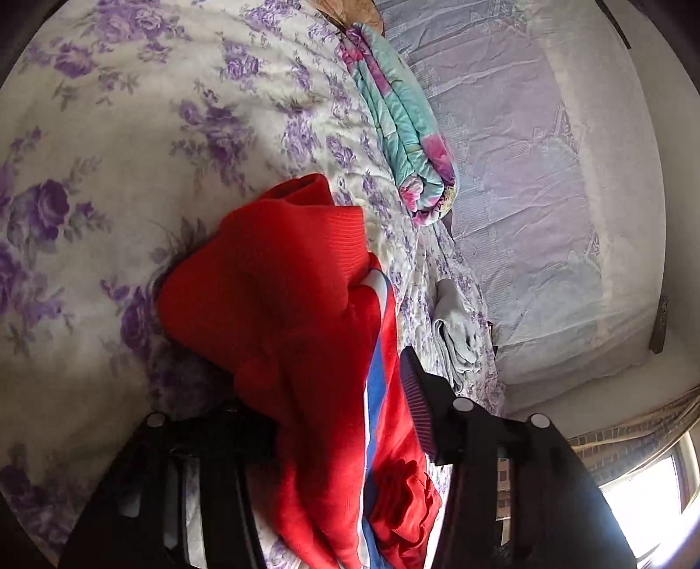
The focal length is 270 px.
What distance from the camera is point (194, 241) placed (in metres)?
0.085

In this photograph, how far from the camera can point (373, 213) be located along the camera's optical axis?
29.8 centimetres

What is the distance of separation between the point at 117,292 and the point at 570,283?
1.127 m

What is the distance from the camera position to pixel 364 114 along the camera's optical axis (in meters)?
0.371

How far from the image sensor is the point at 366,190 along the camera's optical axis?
307 millimetres

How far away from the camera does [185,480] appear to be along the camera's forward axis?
0.052 meters

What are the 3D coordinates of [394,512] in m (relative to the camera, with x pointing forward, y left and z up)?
(0.167, -0.039, -0.192)

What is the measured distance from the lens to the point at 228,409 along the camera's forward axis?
75 mm

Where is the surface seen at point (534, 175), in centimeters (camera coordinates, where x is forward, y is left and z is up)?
(67.4, -61.2, 36.6)

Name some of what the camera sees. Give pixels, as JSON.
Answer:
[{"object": "ribbed red waistband", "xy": [302, 245]}, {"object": "pants", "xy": [306, 333]}]

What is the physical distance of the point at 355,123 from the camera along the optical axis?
31.7cm

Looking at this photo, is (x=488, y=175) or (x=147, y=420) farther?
(x=488, y=175)

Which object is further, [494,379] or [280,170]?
[494,379]

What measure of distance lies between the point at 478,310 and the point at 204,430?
3.022ft

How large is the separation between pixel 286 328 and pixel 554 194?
98.8 cm

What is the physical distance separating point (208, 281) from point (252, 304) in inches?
0.57

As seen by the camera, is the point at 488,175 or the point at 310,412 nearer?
the point at 310,412

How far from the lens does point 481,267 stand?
856 millimetres
